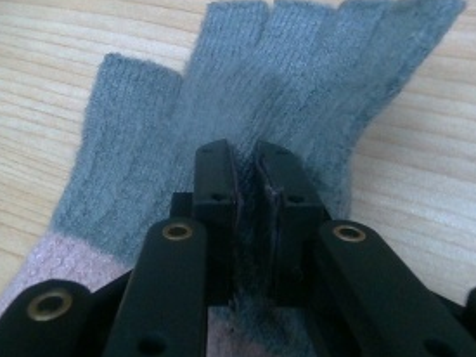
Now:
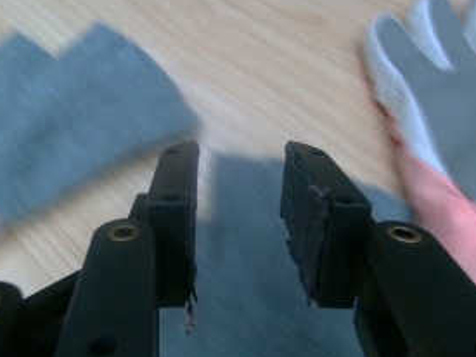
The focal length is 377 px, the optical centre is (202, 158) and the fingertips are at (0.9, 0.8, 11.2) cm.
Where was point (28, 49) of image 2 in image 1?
[140, 73]
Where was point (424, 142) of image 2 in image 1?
out of view
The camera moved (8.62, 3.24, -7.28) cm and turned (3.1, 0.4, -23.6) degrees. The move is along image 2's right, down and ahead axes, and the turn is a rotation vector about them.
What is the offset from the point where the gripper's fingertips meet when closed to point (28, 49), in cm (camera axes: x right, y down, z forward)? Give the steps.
Same point in image 1: (140, 73)
Lens distortion: small
Corrected for the turn = (140, 73) rotated by (-3.1, -0.4, 23.6) degrees = (173, 76)
Shift in x = 173 - 28 = 145 px
Pixels from centre = 173 - 202 = -29 px
Depth = (focal length * move right - pixels from centre * move ahead) / shift = (377 * 8.62 - (-29) * (-7.28)) / 145 = (3249.74 - 211.12) / 145 = 3038.62 / 145 = 21.0 cm
Right of the camera = (x - centre x) * depth / focal length = (28 - 202) * 21.0 / 377 = -9.7 cm
Down from the camera = (y - centre y) * depth / focal length = (49 - 158) * 21.0 / 377 = -6.1 cm
From the fingertips = (right, down, depth) - fingertips = (-9.7, -6.1, 21.0) - (0.9, 0.8, 11.2) = (-10.6, -6.9, 9.8) cm
Is that point where the fingertips would close? no
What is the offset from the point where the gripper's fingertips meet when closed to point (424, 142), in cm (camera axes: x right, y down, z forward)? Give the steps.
Same point in image 1: out of view, so can't triangulate
Depth ~ 16.4 cm
Right of the camera = (x - centre x) * depth / focal length = (424 - 202) * 16.4 / 377 = 9.7 cm
Down from the camera = (y - centre y) * depth / focal length = (142 - 158) * 16.4 / 377 = -0.7 cm
From the fingertips = (right, down, depth) - fingertips = (9.7, -0.7, 16.4) - (0.9, 0.8, 11.2) = (8.8, -1.5, 5.2) cm
Is that point where the fingertips would close? no
